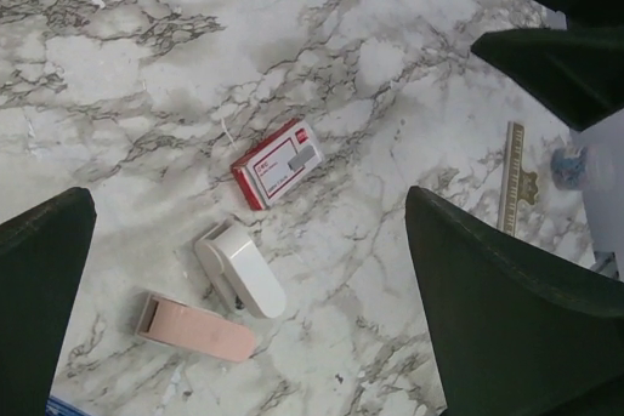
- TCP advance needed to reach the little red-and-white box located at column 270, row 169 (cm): 13.7
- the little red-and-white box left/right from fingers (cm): 0.6 to the right
